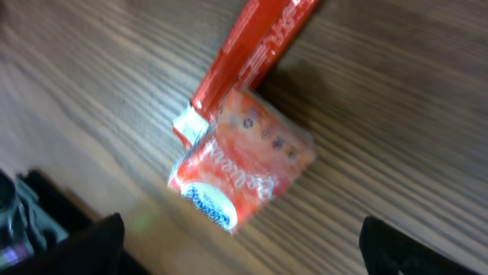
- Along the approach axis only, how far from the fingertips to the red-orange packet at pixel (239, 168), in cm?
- around 3.3 cm
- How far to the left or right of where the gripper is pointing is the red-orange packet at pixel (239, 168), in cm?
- 0.1 cm left
